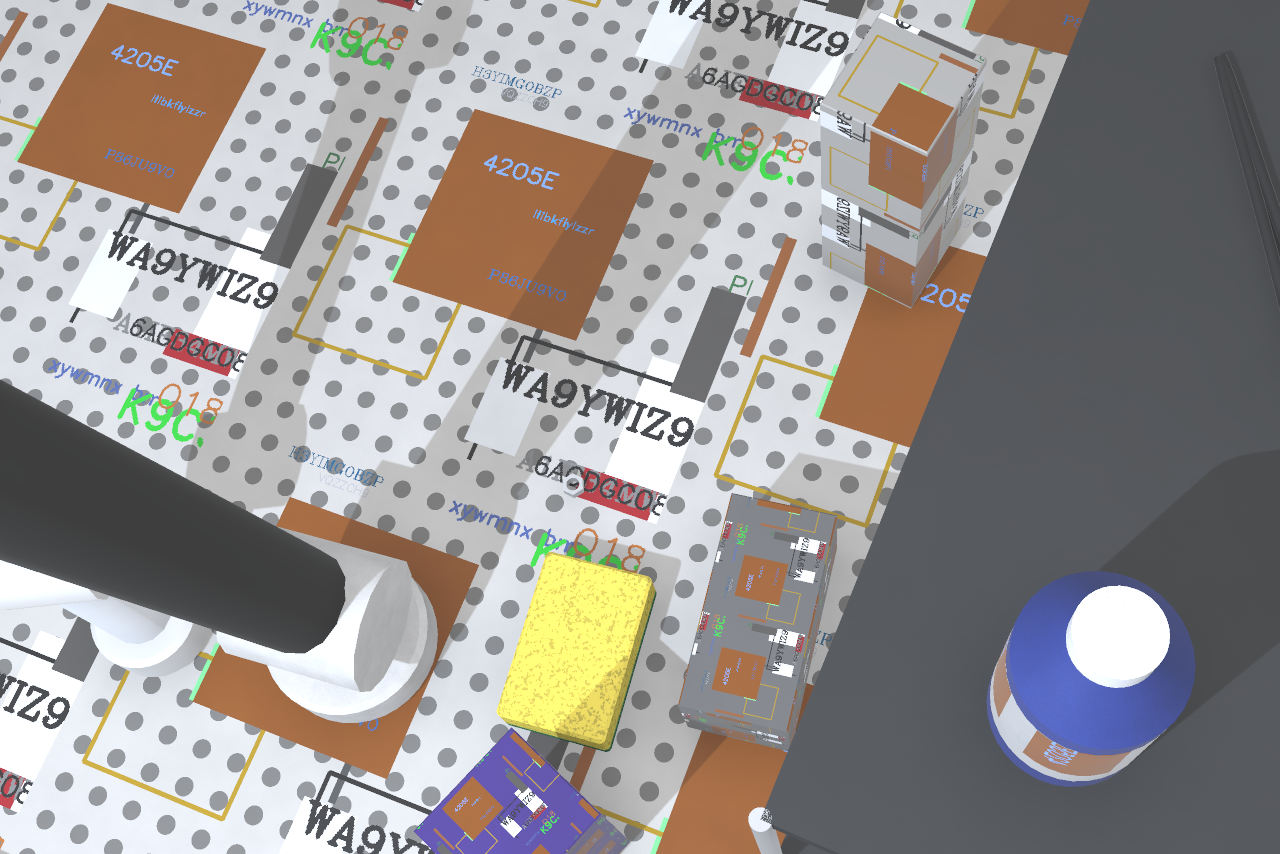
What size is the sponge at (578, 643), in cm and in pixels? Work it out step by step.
Actual span: about 10.7 cm
Endpoints: (552, 736), (601, 565)
Apparent span = sqrt((601 - 552)^2 + (736 - 565)^2) = 178 px
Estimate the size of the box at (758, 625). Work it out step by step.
Actual span: about 14.0 cm
Endpoints: (731, 737), (788, 505)
Apparent span = sqrt((788 - 731)^2 + (737 - 505)^2) = 239 px
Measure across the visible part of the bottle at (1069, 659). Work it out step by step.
Actual span: about 5.9 cm
Endpoints: (1022, 610), (1149, 744)
Apparent span = sqrt((1149 - 1022)^2 + (744 - 610)^2) = 185 px
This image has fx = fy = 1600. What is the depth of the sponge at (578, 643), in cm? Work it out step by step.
Depth = focal length * actual span / apparent span = 1600 * 10.7 / 178 = 96.2 cm
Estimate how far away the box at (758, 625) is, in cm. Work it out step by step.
Depth = focal length * actual span / apparent span = 1600 * 14.0 / 239 = 93.7 cm
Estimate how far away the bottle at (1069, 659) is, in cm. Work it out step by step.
Depth = focal length * actual span / apparent span = 1600 * 5.9 / 185 = 51.0 cm
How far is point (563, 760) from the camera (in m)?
0.973
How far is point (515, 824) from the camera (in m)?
0.834
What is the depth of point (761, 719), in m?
0.898
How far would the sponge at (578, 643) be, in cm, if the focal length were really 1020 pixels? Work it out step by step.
Depth = focal length * actual span / apparent span = 1020 * 10.7 / 178 = 61.3 cm
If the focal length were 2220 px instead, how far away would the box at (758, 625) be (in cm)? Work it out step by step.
Depth = focal length * actual span / apparent span = 2220 * 14.0 / 239 = 130.0 cm
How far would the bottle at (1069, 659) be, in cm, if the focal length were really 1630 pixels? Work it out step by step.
Depth = focal length * actual span / apparent span = 1630 * 5.9 / 185 = 52.0 cm
